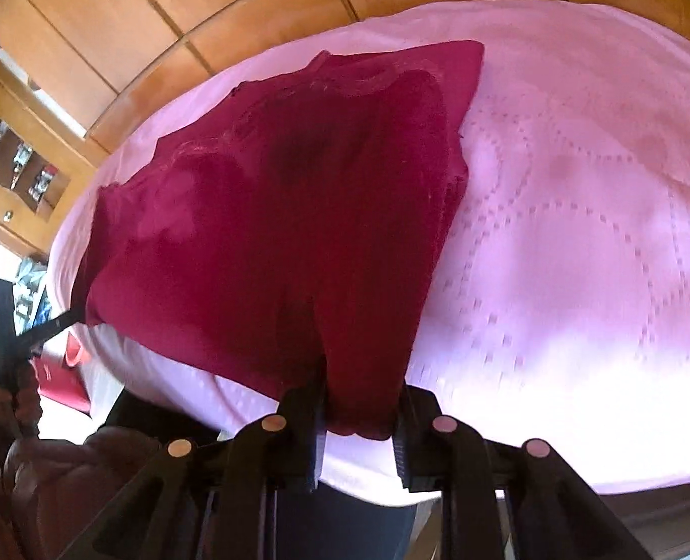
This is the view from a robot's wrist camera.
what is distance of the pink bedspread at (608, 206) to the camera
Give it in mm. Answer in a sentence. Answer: In this image, the depth of the pink bedspread at (608, 206) is roughly 119 millimetres.
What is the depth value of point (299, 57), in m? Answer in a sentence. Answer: The distance between the lens and point (299, 57) is 0.367 metres.
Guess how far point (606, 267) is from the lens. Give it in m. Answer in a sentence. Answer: Measured from the camera, point (606, 267) is 0.110 metres away.
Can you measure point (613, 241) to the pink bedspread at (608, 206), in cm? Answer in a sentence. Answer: The straight-line distance between point (613, 241) and the pink bedspread at (608, 206) is 2.3 centimetres.
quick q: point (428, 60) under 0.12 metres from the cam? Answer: no
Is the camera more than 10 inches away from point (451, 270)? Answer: no
